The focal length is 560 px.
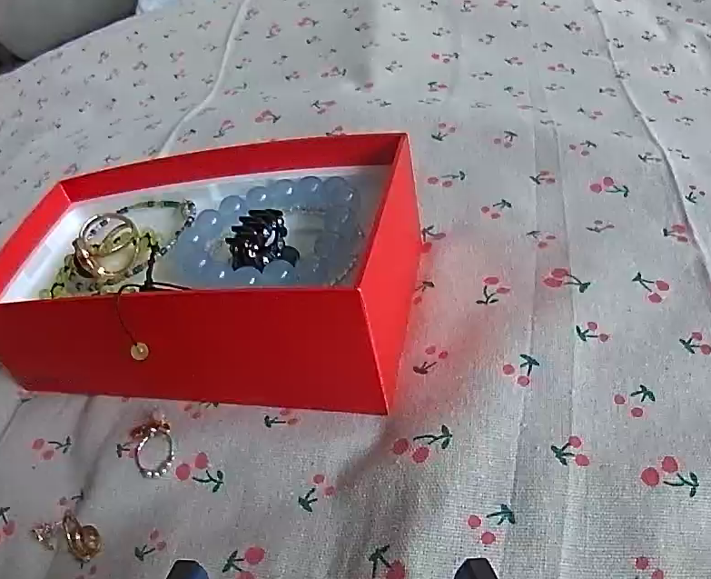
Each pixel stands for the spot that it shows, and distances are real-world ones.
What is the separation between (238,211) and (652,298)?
16.6 cm

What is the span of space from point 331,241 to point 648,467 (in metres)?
0.13

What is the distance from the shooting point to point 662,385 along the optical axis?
0.546ft

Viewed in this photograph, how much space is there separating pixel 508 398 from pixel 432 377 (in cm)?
2.8

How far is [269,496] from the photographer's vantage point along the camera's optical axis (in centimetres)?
17.0

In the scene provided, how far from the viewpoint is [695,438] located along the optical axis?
0.15 metres

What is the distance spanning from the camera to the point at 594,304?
7.69 inches

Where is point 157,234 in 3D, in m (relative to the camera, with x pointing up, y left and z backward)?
(0.025, 0.080, -0.219)

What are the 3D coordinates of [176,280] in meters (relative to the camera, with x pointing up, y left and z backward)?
(0.005, 0.064, -0.195)

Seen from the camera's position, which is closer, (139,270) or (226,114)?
(139,270)

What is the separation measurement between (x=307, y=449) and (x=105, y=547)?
0.264 feet

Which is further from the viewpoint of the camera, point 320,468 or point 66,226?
point 66,226

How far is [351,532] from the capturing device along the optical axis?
0.15 metres

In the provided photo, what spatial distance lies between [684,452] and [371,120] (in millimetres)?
238

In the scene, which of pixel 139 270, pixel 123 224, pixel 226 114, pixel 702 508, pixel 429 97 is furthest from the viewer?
pixel 226 114

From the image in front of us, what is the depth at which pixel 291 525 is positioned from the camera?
162 millimetres

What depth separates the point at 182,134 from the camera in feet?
1.19

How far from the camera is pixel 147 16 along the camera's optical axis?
51.7cm

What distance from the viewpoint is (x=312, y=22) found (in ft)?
1.42

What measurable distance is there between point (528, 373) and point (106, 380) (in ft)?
0.53

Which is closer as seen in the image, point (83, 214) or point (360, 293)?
point (360, 293)

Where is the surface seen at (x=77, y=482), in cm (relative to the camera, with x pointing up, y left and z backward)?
(-7.0, 10.9, -18.9)

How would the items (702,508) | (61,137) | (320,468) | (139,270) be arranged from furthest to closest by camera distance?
(61,137) > (139,270) > (320,468) > (702,508)
